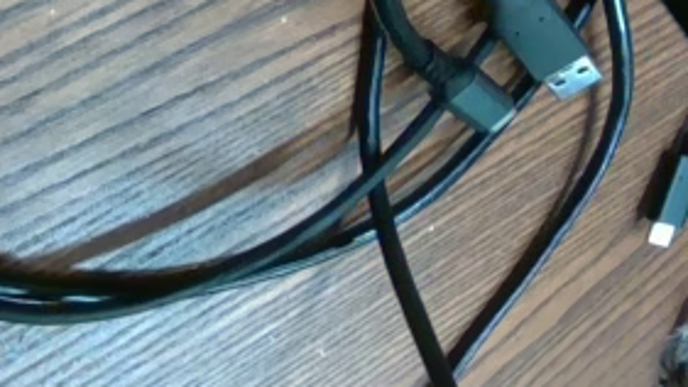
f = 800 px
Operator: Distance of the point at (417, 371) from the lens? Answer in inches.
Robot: 9 in
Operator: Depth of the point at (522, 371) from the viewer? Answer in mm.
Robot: 265 mm
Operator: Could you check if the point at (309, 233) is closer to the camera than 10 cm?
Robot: Nope
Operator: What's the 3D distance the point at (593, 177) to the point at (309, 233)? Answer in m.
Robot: 0.09 m
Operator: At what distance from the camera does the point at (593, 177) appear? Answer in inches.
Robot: 9 in
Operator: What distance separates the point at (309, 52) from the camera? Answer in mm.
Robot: 167 mm
